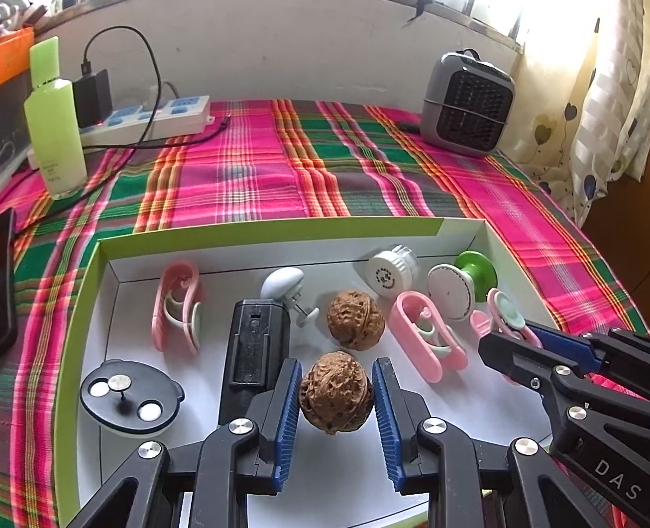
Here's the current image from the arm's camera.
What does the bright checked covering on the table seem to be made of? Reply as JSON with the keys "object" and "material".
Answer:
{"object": "tablecloth", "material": "fabric"}
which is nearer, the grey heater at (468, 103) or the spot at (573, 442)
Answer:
the spot at (573, 442)
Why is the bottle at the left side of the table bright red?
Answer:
The bottle isn't red; it is light green.
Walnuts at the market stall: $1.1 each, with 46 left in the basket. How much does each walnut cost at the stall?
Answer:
$1.1 each
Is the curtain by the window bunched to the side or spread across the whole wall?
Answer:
The curtain is hanging bunched at the right side.
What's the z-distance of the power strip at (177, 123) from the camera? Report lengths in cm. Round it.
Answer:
around 29 cm
